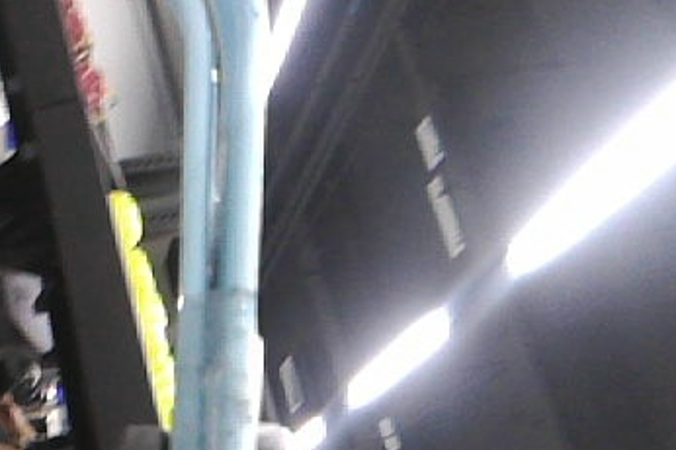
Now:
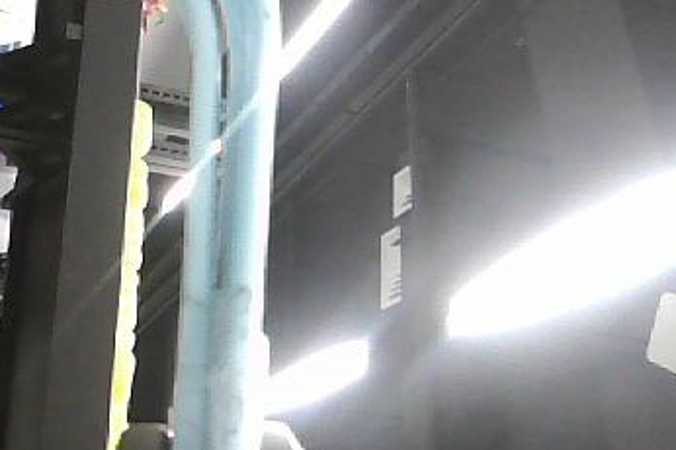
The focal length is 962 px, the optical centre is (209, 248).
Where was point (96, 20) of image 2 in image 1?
[48, 129]
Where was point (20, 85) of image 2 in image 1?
[8, 204]
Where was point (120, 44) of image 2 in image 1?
[76, 144]
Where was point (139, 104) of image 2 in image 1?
[115, 196]
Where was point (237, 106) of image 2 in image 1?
moved
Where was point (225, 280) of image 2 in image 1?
moved
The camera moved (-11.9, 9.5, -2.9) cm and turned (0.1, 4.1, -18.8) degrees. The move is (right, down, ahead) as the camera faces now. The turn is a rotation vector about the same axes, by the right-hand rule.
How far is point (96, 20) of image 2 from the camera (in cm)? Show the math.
Match in image 1: (48, 129)
Lens distortion: small
Corrected for the turn = (48, 129) rotated by (-0.1, -4.1, 18.8) degrees = (25, 72)
Shift in x = 25 − 96 = -71 px
Pixels from centre = 25 − 209 = -184 px
Depth = (focal length × move right − pixels from centre × move ahead) / shift = (962 × (-11.9) − (-184) × (-2.9)) / (-71) = (-11447.8 − 533.6) / (-71) = -11981.4 / (-71) = 168.8 cm
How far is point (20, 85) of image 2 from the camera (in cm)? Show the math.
Match in image 1: (8, 204)
Lens distortion: small
Corrected for the turn = (8, 204) rotated by (-0.1, -4.1, 18.8) degrees = (-39, 130)
Shift in x = -39 − 20 = -59 px
Pixels from centre = -39 − 209 = -248 px
Depth = (focal length × move right − pixels from centre × move ahead) / shift = (962 × (-11.9) − (-248) × (-2.9)) / (-59) = (-11447.8 − 719.2) / (-59) = -12167 / (-59) = 206.2 cm
